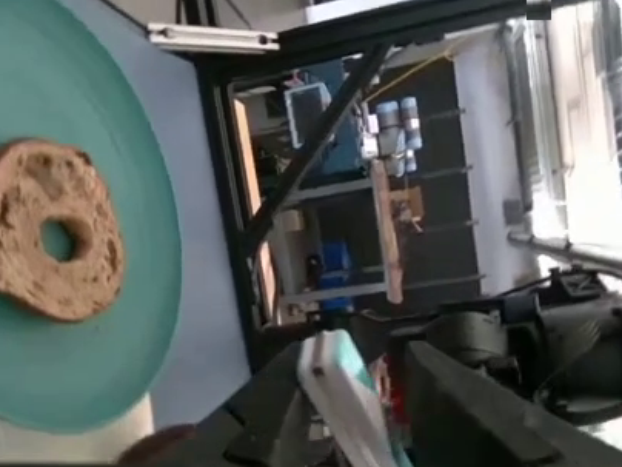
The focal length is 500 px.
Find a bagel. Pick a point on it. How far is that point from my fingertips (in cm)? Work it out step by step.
Where the fingertips would meet: pixel (355, 360), depth ≈ 10.9 cm
Bagel: pixel (39, 185), depth ≈ 26.4 cm
Forward = object depth - fingertip depth = 26.4 - 10.9 = 15.5 cm
Right of the fingertips ≈ -15.4 cm
Down from the fingertips ≈ -6.7 cm
Total distance = √(forward² + right² + down²) = √(15.5² + (-15.4)² + (-6.7)²) = 22.9 cm
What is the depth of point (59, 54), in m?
0.308
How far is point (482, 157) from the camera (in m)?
4.166
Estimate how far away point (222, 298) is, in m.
0.578
